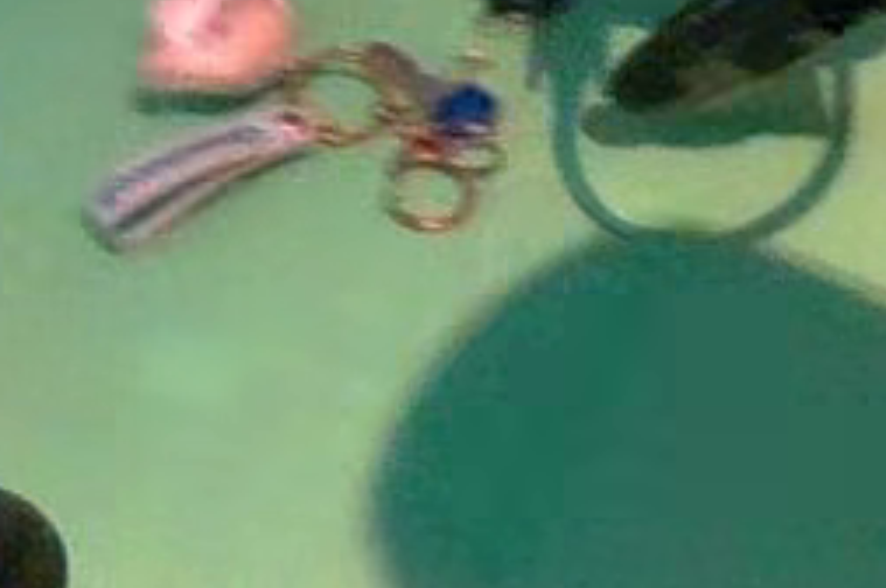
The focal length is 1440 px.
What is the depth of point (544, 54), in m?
0.395
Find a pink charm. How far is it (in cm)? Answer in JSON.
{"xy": [208, 22], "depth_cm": 37.9}
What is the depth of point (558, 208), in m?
0.372
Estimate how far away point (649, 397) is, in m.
0.346
